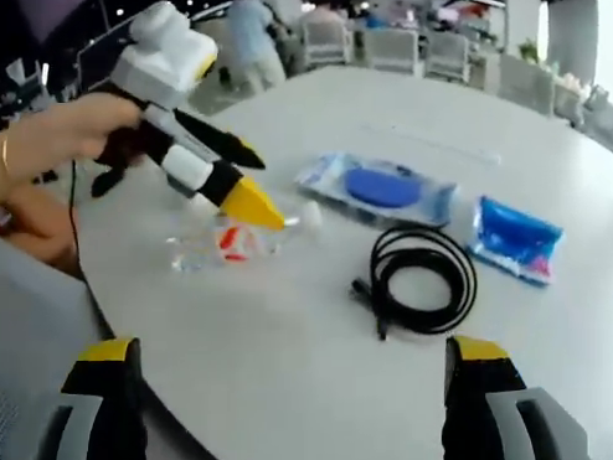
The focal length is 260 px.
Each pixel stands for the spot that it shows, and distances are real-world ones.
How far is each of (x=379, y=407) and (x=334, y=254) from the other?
16.7cm

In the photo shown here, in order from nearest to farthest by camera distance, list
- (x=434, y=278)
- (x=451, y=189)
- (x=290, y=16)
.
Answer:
1. (x=434, y=278)
2. (x=451, y=189)
3. (x=290, y=16)

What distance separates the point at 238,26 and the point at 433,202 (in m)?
2.68

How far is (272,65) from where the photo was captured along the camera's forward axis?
2.31 meters

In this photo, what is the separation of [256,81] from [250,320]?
2.77 metres

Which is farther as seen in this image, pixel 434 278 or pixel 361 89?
pixel 361 89

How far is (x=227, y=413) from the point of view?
174 millimetres

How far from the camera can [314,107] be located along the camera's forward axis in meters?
0.63

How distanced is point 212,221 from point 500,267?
33.1cm

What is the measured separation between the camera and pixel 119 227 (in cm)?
36.7

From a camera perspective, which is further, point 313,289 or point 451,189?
point 451,189

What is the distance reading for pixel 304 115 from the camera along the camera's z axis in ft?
1.95

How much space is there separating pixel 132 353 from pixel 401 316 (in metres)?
0.20

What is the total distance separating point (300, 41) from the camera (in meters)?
2.50

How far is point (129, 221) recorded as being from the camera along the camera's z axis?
377 millimetres

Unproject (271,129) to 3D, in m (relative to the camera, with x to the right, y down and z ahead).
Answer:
(-0.077, -0.223, 0.552)

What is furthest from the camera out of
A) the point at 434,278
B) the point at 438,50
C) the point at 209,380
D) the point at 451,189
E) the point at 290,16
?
the point at 290,16

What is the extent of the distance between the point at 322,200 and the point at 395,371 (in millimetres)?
237

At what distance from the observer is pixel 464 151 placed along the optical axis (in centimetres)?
42.0

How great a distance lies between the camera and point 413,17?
2164 mm

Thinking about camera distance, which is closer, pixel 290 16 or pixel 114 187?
pixel 114 187

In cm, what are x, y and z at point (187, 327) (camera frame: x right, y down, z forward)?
(-11.9, 10.0, 23.6)

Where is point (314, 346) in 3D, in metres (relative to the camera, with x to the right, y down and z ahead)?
(0.008, 0.102, 0.216)
